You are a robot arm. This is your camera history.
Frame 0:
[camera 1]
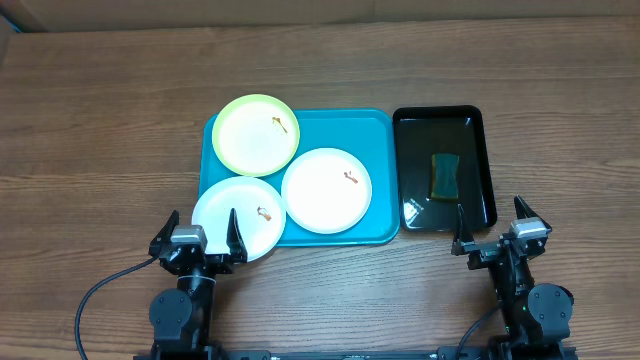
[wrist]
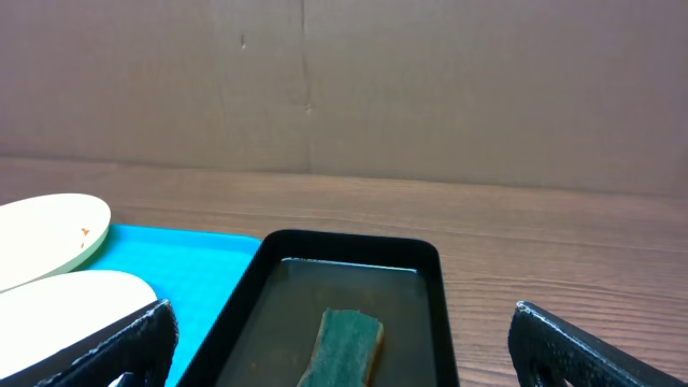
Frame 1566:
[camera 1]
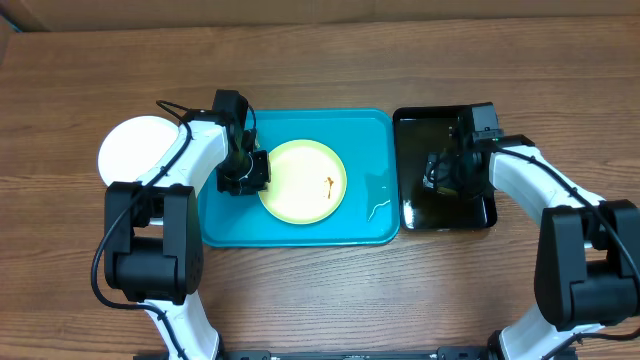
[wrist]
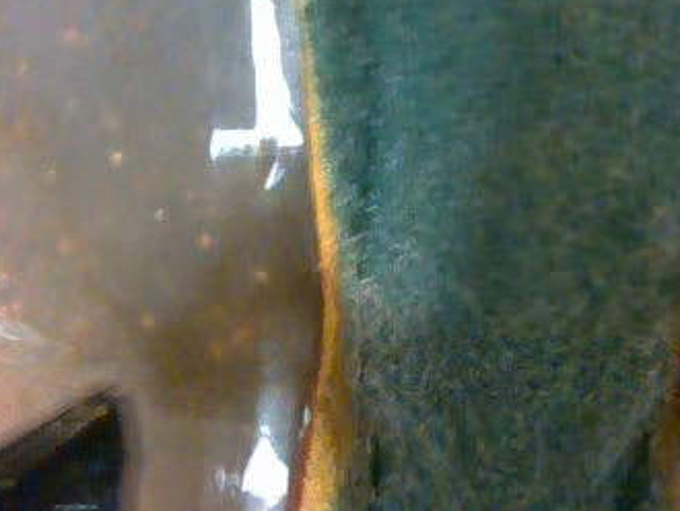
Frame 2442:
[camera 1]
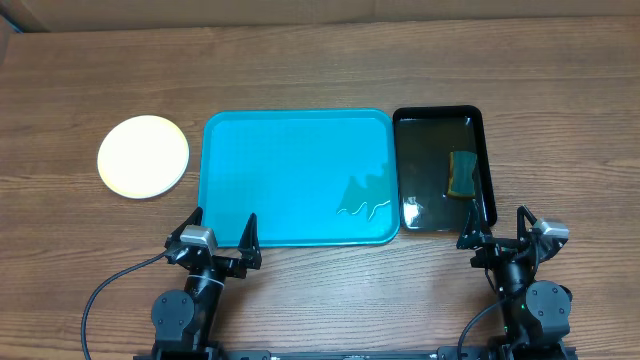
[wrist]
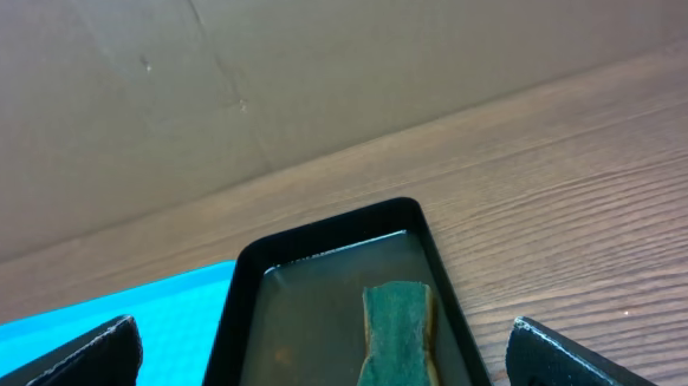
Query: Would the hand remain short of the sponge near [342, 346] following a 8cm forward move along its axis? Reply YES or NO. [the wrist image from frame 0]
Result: YES
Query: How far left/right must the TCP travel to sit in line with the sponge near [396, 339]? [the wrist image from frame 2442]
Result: Centering the tool tip on the sponge near [396, 339] calls for a sideways translation of 4.9cm to the right.
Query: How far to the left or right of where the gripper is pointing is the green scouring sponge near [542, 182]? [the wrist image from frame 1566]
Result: The lateral move that lines the hand up with the green scouring sponge near [542, 182] is 1.7cm to the right.
